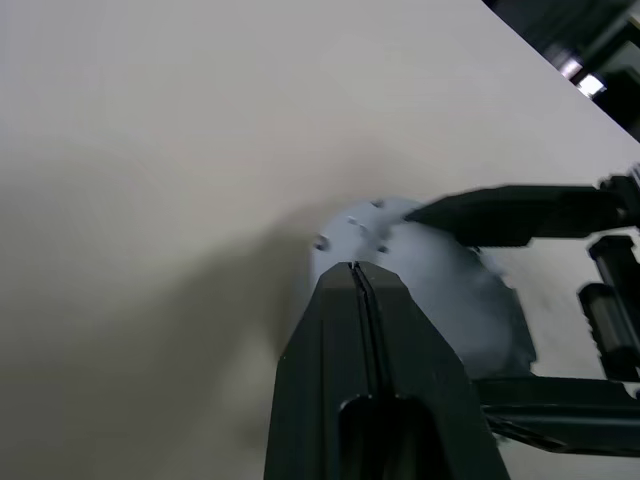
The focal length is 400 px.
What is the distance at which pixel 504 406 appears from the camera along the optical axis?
0.102 metres

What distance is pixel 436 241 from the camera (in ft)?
0.494

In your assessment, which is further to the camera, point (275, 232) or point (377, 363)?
point (275, 232)

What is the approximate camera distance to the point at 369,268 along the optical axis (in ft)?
0.308

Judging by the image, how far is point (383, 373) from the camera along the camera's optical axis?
0.060 meters

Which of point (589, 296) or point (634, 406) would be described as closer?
point (634, 406)

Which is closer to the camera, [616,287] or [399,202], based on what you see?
[616,287]

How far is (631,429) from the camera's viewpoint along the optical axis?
0.329 ft

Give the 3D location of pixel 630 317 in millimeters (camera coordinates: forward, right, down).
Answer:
(121, 97, 24)

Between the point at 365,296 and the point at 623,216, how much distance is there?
0.402 feet

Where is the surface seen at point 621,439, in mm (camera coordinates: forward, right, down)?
(101, 78, 51)

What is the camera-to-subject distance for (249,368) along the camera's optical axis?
0.129 meters

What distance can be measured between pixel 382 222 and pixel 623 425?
9.3 centimetres

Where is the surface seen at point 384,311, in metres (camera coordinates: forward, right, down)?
(0.069, 0.012, 0.012)

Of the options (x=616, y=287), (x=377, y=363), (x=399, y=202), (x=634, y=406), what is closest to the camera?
(x=377, y=363)

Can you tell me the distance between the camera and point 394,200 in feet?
0.530

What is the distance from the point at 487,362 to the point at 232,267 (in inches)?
3.69

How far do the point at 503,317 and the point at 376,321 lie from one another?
0.307ft

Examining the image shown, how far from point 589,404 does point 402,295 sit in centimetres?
7.0

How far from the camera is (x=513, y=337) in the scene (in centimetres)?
13.8

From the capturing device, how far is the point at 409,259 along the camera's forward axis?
0.143 m

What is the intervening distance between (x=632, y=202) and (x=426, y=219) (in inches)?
2.83

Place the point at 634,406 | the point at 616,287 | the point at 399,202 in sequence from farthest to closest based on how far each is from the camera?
1. the point at 399,202
2. the point at 616,287
3. the point at 634,406
